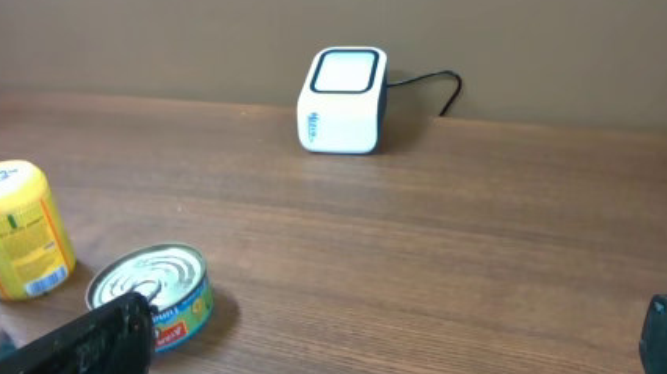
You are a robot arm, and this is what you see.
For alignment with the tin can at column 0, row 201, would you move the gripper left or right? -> left
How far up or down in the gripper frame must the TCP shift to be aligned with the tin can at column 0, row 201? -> down 4.3 in
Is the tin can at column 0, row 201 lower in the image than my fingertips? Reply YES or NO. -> NO
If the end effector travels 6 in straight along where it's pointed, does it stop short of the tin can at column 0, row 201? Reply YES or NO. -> YES
